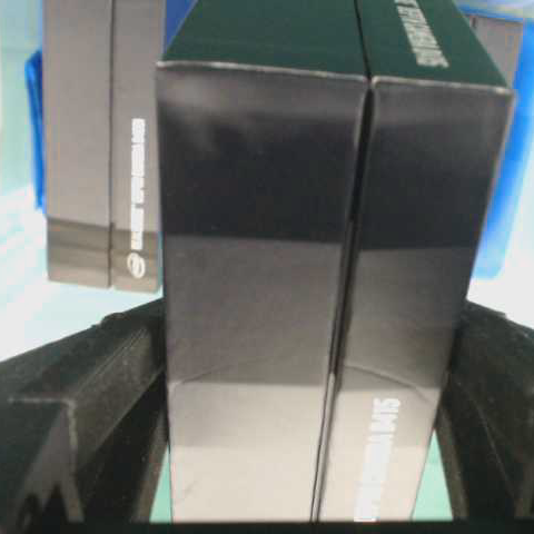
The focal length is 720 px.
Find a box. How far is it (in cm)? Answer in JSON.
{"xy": [260, 100], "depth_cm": 9.6}
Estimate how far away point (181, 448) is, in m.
0.138
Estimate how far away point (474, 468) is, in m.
0.119
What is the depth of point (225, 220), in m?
0.108
